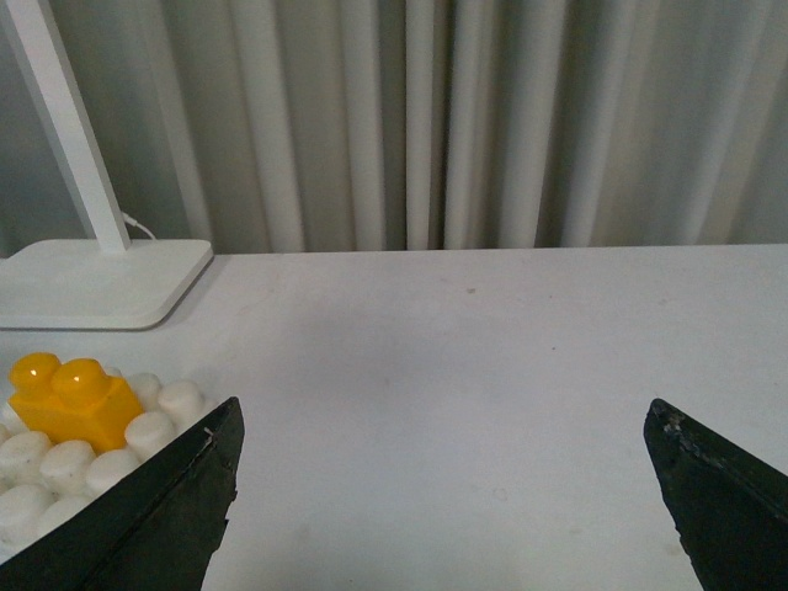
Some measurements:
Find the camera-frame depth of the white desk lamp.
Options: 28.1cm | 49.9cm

49.9cm

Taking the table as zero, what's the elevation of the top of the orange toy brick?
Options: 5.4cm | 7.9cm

7.9cm

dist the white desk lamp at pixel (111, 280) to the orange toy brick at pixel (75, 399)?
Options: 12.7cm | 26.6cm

26.6cm

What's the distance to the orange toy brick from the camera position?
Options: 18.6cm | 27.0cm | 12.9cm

27.0cm

